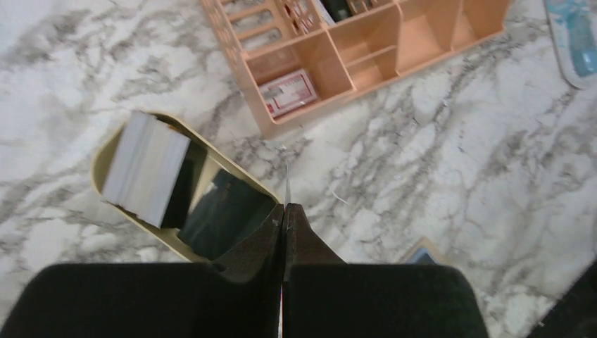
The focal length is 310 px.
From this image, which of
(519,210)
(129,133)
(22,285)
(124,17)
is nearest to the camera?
(129,133)

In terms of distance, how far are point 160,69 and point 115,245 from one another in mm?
194

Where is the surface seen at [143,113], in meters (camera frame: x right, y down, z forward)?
(-0.142, -0.053, 0.274)

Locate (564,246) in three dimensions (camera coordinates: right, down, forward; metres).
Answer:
(0.368, 0.102, 0.420)

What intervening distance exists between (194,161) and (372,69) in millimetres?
232

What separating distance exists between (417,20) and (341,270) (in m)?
0.412

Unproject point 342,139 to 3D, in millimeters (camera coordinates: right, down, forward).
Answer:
(50, -41, 368)

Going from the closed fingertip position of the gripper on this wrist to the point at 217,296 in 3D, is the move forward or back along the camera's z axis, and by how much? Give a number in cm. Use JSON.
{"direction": "back", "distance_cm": 11.2}

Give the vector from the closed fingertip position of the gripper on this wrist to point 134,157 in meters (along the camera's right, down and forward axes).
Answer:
(-0.140, -0.032, 0.119)

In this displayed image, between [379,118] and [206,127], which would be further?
[379,118]

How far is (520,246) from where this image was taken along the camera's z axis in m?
0.406

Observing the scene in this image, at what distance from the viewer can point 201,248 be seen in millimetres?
314

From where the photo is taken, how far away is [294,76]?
13.49 inches

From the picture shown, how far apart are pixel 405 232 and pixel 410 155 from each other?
0.315ft

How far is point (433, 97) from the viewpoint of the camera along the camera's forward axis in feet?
1.297

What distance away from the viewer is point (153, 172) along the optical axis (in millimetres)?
270

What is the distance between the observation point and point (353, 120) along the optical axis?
372mm

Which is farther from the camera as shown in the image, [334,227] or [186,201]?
[334,227]

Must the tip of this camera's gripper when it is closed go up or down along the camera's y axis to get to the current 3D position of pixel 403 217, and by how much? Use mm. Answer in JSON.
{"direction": "down", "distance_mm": 36}

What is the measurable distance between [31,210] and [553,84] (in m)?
0.667

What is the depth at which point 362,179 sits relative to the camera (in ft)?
1.210

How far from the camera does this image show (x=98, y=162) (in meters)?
0.275

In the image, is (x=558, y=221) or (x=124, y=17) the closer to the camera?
(x=124, y=17)

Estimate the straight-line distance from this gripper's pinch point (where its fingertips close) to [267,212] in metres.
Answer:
0.179

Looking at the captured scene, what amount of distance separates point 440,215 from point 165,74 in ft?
1.211

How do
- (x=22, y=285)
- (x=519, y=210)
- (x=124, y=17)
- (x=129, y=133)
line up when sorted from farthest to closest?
(x=519, y=210), (x=124, y=17), (x=22, y=285), (x=129, y=133)

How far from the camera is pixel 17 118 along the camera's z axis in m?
0.304
